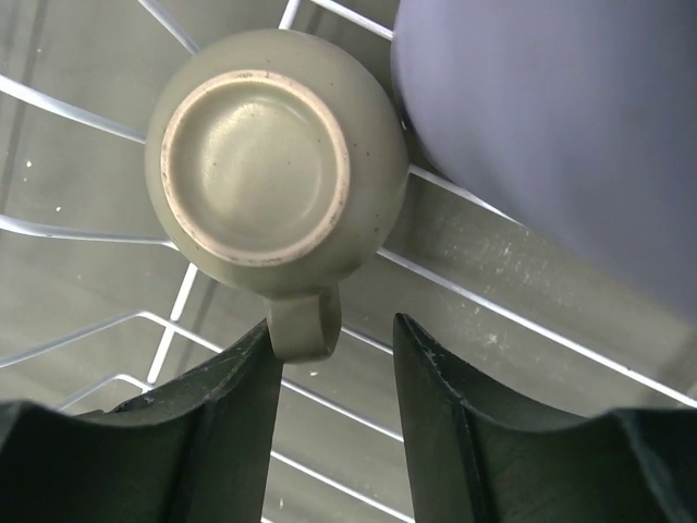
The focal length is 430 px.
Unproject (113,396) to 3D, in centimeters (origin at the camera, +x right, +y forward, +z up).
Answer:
(-11.0, 19.8, -6.1)

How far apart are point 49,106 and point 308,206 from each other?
14.4 centimetres

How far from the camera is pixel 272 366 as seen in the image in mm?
119

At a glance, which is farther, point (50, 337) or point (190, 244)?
point (50, 337)

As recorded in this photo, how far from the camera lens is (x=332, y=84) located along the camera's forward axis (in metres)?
0.087

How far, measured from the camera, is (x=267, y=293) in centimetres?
9.9

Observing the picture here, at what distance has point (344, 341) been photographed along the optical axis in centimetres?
17.3

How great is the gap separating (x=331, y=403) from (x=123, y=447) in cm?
14.4

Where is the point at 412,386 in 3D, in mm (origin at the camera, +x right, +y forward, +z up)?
(16, 106, -30)

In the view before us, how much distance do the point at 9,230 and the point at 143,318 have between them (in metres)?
0.070

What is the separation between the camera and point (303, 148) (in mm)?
87

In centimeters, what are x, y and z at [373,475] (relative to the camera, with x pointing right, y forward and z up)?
(1.1, 18.8, -9.3)

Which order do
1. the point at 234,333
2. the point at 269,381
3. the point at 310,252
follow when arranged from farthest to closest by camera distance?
the point at 234,333 > the point at 269,381 > the point at 310,252

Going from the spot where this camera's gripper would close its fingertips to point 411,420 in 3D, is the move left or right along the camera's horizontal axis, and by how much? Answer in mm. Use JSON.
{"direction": "right", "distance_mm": 19}

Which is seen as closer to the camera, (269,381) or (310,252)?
(310,252)

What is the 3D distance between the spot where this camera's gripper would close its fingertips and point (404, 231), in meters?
0.042

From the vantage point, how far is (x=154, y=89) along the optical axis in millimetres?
159

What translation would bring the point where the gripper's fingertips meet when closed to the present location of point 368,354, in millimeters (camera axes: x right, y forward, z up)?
(12, 24, -16)

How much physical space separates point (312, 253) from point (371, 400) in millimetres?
108

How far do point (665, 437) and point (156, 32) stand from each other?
18.2cm

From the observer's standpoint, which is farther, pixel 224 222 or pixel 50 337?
pixel 50 337

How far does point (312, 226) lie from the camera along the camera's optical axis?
3.48 inches

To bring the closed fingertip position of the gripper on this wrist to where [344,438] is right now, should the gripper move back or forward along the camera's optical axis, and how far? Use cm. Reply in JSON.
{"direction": "forward", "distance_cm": 3.6}

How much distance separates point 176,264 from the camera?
17.6 centimetres

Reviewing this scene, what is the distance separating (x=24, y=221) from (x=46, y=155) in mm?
32

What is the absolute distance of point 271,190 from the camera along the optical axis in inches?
3.51

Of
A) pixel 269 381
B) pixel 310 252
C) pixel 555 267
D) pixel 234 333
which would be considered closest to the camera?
pixel 310 252
